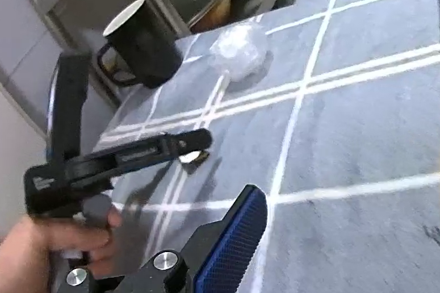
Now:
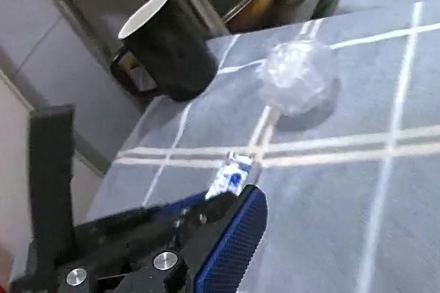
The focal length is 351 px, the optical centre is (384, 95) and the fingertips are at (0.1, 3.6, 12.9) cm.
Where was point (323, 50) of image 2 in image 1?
[259, 30]
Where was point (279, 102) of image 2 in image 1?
[226, 69]
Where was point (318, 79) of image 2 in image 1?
[254, 49]
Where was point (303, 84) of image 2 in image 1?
[244, 54]
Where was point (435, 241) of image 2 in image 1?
[328, 141]
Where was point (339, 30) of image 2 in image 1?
[275, 20]
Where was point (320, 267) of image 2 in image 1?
[249, 173]
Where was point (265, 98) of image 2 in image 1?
[217, 69]
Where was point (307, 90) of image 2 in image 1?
[247, 57]
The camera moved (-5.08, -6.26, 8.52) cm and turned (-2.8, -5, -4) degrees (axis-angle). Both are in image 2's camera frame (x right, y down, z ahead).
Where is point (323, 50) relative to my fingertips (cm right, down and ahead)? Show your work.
In image 1: (259, 30)
Lens distortion: too large to triangulate
Depth by eye ≈ 28.7 cm
Right of the camera ≈ -5.1 cm
Down from the camera ≈ -3.8 cm
From the fingertips = (right, down, depth) − fingertips = (-5.1, -3.8, 28.7) − (0.1, 3.6, 12.9) = (-5.2, -7.4, 15.8) cm
Between the fingers? no
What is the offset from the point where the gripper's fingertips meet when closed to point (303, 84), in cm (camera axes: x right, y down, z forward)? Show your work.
In image 1: (244, 54)
Lens distortion: too large to triangulate
Depth by eye ≈ 27.2 cm
Right of the camera = (x − centre x) × depth / focal length = (303 − 384) × 27.2 / 351 = -6.3 cm
Down from the camera = (y − centre y) × depth / focal length = (84 − 95) × 27.2 / 351 = -0.9 cm
From the fingertips = (right, down, depth) − fingertips = (-6.3, -0.9, 27.2) − (0.1, 3.6, 12.9) = (-6.4, -4.5, 14.3) cm
Between the fingers? no
